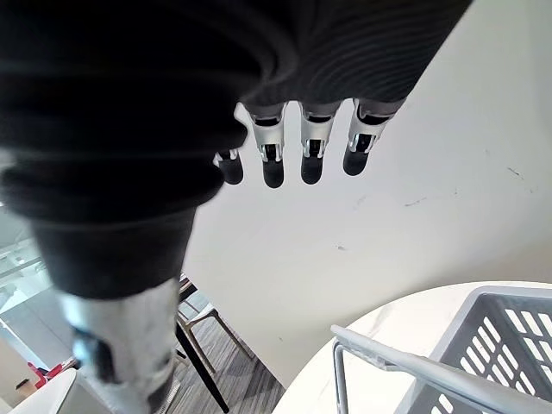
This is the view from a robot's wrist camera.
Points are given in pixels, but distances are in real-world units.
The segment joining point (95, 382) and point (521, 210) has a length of 0.694 m.
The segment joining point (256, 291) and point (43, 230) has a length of 0.708 m.
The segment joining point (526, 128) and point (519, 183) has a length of 0.101 m.
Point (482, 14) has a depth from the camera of 0.406 m.
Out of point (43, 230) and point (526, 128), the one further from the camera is point (526, 128).
